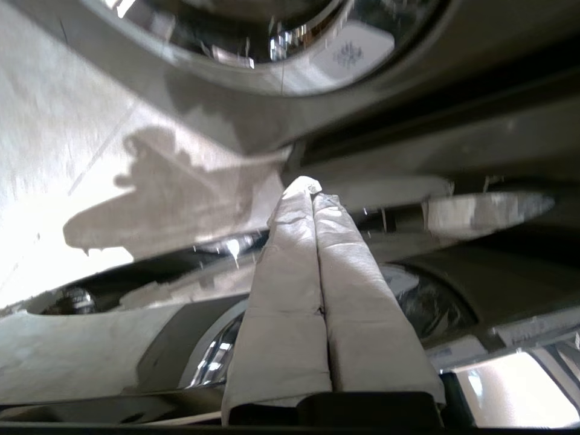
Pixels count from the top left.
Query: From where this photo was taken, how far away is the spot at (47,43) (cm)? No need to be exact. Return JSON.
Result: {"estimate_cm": 80}
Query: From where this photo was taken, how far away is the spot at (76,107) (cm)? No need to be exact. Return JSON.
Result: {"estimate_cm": 82}
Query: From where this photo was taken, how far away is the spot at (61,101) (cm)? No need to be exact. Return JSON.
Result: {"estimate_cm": 81}
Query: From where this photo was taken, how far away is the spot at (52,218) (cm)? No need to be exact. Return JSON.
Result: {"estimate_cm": 81}
